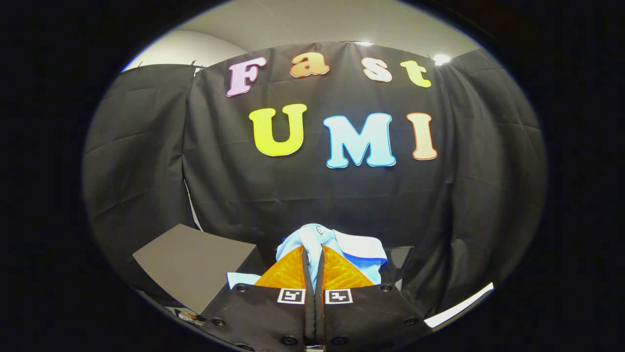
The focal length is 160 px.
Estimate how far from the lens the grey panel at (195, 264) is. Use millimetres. 250
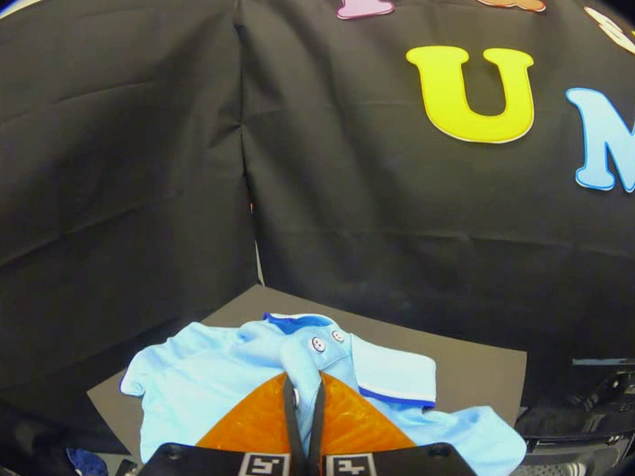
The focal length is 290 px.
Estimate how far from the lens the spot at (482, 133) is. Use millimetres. 587
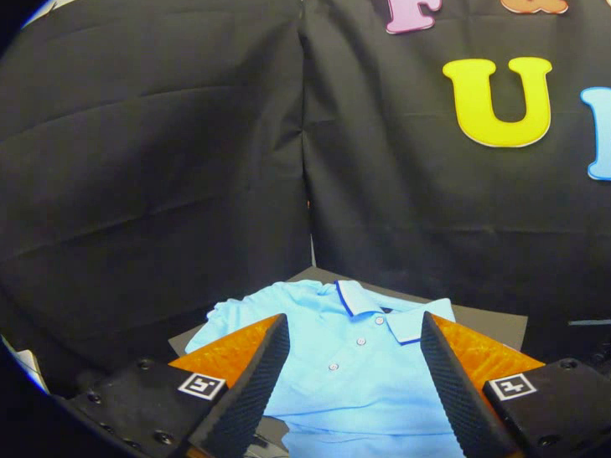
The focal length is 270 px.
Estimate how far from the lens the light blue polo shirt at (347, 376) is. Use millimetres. 205
